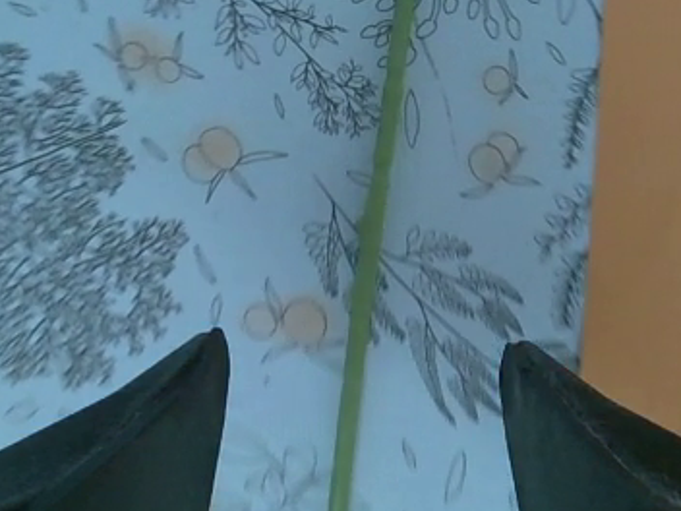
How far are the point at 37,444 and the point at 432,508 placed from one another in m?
0.13

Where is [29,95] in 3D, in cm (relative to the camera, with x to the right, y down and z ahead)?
(-7.6, -3.9, 18.9)

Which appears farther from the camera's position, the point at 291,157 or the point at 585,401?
the point at 291,157

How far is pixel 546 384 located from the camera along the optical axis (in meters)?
0.12

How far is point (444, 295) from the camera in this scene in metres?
0.19

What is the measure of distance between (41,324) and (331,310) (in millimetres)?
73

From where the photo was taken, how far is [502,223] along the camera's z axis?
189mm

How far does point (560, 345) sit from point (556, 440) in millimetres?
91

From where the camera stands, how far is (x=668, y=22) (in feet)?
0.60

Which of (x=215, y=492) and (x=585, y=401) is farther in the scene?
(x=215, y=492)

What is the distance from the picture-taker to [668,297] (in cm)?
19.0

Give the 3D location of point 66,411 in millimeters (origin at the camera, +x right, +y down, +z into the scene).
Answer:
(-69, 40, 195)

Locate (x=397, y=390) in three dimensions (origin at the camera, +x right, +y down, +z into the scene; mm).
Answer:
(15, 34, 193)

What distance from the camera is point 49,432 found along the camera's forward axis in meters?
0.10

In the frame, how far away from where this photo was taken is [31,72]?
188 mm

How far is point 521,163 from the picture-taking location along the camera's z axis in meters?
0.19

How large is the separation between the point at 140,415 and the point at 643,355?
13.7 centimetres

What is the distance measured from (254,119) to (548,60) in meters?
0.07

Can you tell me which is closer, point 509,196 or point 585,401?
point 585,401

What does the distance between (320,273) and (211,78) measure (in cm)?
5.5

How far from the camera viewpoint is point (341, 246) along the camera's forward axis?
0.19 m
